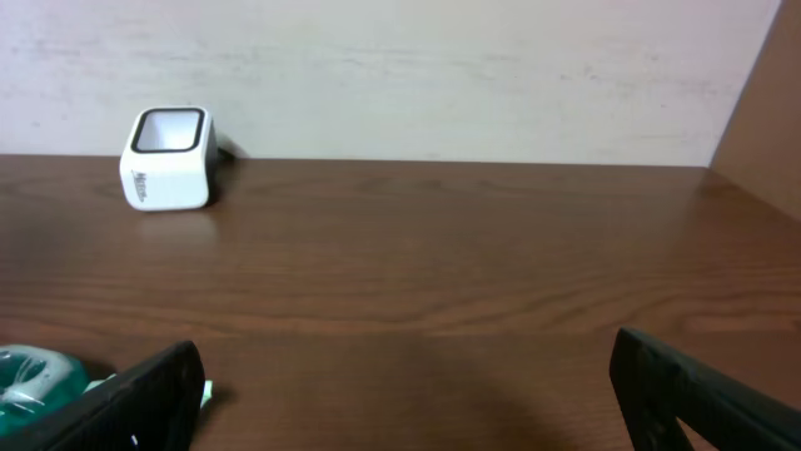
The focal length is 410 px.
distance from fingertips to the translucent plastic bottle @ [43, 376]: 25 centimetres
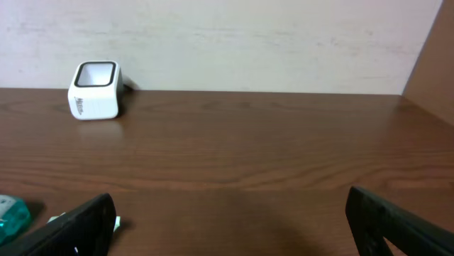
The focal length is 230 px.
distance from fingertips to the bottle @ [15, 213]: 27 centimetres
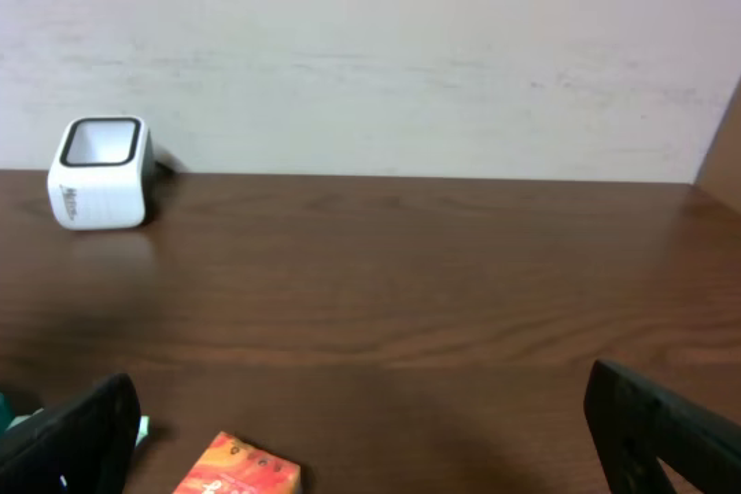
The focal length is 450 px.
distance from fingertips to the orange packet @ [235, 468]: 17 centimetres
